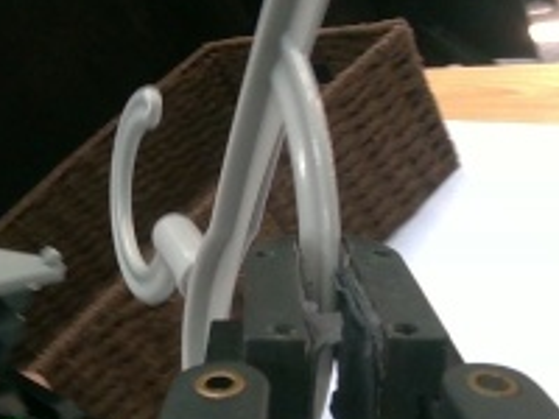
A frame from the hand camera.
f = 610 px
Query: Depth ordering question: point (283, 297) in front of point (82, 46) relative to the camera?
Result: yep
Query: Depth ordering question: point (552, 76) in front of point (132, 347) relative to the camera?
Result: nope
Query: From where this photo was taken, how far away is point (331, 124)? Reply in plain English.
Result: About 37 centimeters.
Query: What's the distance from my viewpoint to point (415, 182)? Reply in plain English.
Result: Roughly 42 centimeters.
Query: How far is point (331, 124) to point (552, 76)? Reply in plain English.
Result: Estimated: 23 centimeters.
